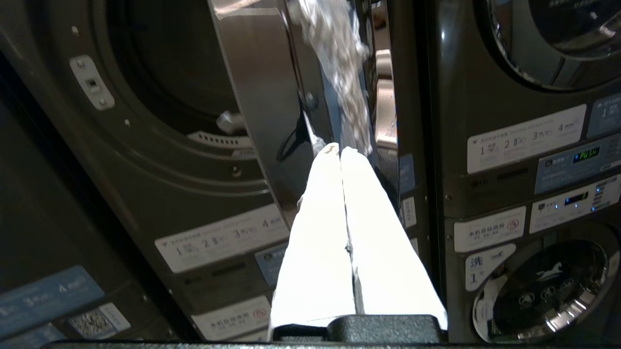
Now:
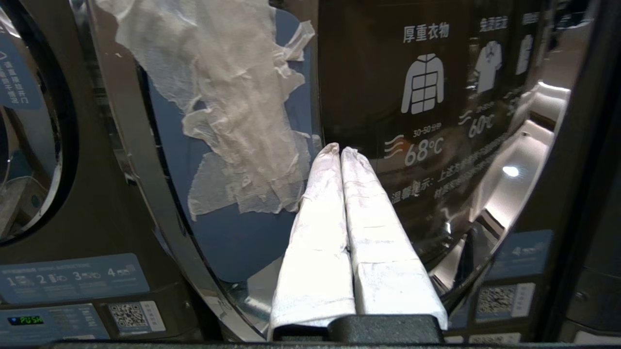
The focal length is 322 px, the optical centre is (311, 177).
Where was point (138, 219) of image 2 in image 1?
[74, 233]
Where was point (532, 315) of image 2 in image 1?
[422, 221]
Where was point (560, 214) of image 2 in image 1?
[413, 140]
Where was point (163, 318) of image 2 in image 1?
[125, 315]
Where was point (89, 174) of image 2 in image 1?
[13, 204]
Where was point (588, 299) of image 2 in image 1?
[452, 197]
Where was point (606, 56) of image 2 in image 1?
[404, 19]
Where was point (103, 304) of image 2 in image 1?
[63, 320]
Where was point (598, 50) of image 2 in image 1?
[397, 16]
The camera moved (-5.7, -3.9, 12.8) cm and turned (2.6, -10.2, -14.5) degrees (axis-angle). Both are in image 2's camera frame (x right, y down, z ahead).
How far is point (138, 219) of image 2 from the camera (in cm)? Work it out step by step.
Match in image 1: (74, 233)
Lens distortion: small
Corrected for the turn = (74, 233) rotated by (-2.6, 10.2, 14.5) degrees = (144, 193)
Parallax in y = 193 - 219 = -26 px
Pixels from centre = 193 - 177 = 16 px
Depth = (focal length * move down - pixels from centre * move ahead) / parallax = (322 * (-3.9) - 16 * 12.8) / (-26) = (-1255.8 - 204.8) / (-26) = -1460.6 / (-26) = 56.2 cm
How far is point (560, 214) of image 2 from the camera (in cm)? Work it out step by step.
Match in image 1: (413, 140)
Lens distortion: small
Corrected for the turn = (413, 140) rotated by (-2.6, 10.2, 14.5) degrees = (484, 189)
Parallax in x = 484 - 560 = -76 px
Pixels from centre = 484 - 311 = 173 px
Depth = (focal length * move right - pixels from centre * move ahead) / parallax = (322 * (-5.7) - 173 * 12.8) / (-76) = (-1835.4 - 2214.4) / (-76) = -4049.8 / (-76) = 53.3 cm
